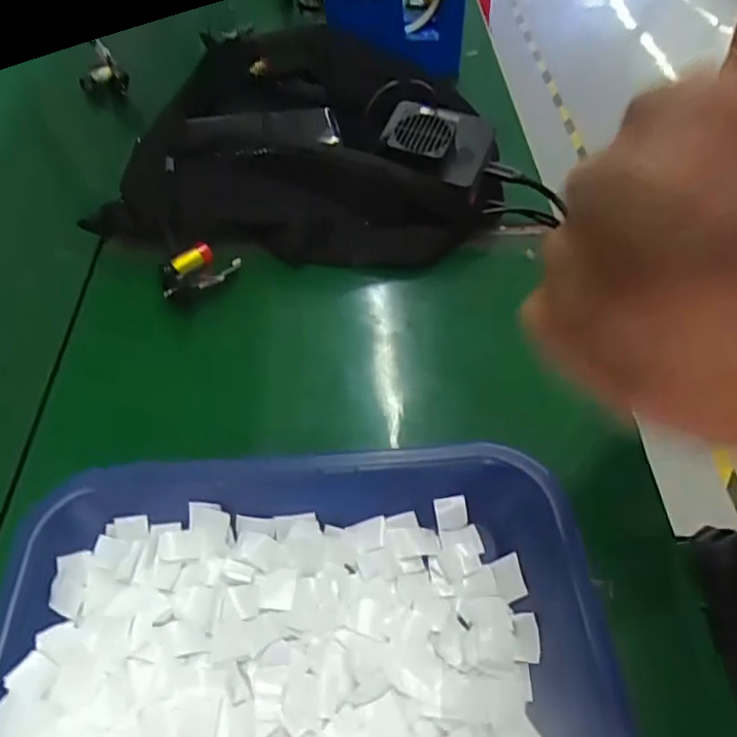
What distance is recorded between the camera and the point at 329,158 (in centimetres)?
40.1

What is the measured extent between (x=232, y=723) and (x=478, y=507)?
14.3 centimetres

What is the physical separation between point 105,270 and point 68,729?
30.6 centimetres

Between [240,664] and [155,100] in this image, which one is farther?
[155,100]

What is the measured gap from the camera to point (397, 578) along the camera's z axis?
283 mm

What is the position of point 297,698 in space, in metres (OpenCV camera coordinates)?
(-0.028, 0.133, 0.240)

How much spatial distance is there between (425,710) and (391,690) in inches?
0.62

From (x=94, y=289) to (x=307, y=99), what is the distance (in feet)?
0.812

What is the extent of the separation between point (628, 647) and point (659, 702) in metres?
0.025

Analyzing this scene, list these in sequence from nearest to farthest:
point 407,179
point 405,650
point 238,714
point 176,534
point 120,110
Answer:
point 238,714 → point 405,650 → point 176,534 → point 407,179 → point 120,110

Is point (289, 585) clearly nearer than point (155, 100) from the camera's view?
Yes

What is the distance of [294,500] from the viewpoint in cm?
29.3

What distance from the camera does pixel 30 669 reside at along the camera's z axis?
0.238 meters

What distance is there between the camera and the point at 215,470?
0.291 metres

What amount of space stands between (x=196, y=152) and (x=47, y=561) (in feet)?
0.909

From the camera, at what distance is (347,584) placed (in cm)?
28.1

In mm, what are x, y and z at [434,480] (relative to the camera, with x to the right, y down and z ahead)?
(33, 55, 295)

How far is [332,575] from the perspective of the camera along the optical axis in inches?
11.16

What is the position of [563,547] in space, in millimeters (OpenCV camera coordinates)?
(95, 87, 290)

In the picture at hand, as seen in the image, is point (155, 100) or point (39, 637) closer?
point (39, 637)

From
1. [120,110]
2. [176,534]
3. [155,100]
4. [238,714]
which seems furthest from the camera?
[155,100]

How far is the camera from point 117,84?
21.51 inches

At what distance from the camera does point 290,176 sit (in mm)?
401
